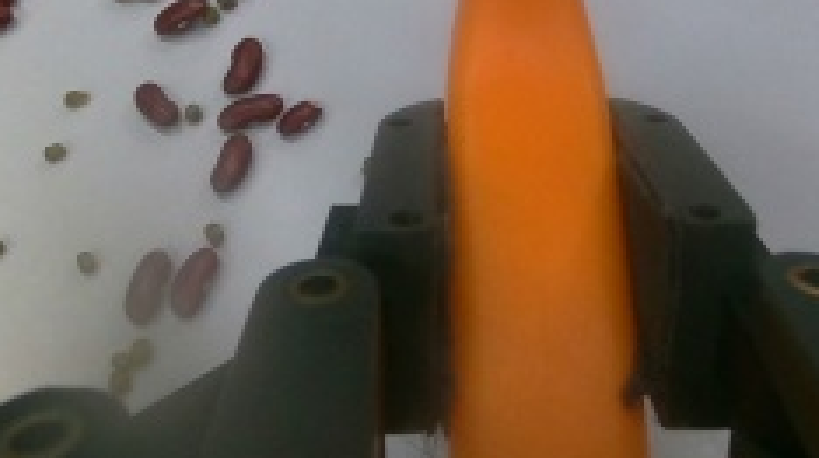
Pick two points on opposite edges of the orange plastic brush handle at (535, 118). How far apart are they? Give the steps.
Real span ≈ 2.0 cm
Edges: (449, 119), (607, 118)
Span in the image = √((607 − 449)² + (119 − 118)²) = 158 px
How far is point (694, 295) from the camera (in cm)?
7.6
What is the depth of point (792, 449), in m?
0.063
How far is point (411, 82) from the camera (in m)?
0.189
